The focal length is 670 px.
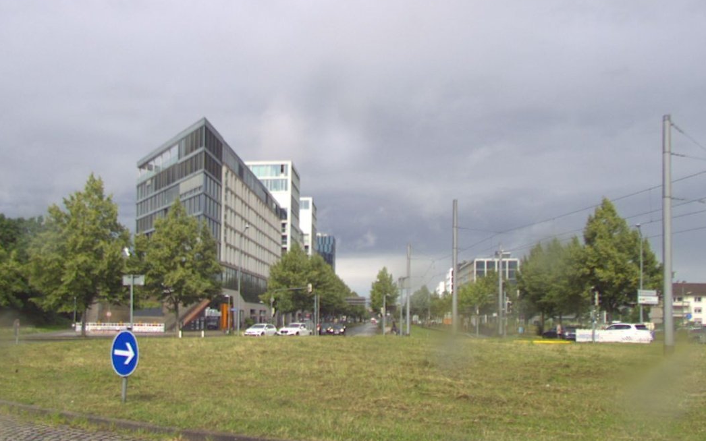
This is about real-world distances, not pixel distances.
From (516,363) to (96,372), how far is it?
948 centimetres

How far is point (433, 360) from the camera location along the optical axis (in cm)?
1656

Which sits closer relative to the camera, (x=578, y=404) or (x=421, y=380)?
(x=578, y=404)

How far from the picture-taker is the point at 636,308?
71844 mm

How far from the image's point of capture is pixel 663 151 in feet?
86.0

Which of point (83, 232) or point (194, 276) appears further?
point (194, 276)

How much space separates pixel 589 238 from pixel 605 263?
5689mm

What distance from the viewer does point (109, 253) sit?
2030 inches

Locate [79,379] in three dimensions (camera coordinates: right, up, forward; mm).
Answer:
(-4983, -2801, 11642)

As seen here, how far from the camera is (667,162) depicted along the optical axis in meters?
26.1

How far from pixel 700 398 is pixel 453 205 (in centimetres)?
3294

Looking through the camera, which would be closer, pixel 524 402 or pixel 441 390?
pixel 524 402

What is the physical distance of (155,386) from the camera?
34.1ft

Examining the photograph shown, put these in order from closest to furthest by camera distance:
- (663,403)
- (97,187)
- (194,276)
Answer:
1. (663,403)
2. (97,187)
3. (194,276)

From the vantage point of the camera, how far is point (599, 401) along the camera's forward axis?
9.51 metres

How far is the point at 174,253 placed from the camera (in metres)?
59.9

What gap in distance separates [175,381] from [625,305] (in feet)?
231

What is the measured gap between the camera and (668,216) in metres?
25.9

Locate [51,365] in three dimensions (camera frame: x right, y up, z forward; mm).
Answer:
(-6677, -3117, 14117)

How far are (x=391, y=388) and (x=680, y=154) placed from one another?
20358 mm

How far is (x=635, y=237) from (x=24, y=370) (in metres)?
70.3

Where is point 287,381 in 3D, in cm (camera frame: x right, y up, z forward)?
(-113, -270, 1135)

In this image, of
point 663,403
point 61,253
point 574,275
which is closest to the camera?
point 663,403
